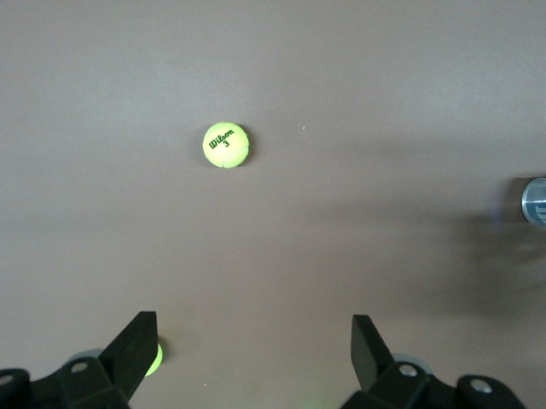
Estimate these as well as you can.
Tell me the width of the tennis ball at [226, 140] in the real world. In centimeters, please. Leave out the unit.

6.8

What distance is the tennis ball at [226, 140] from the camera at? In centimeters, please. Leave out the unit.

47.9

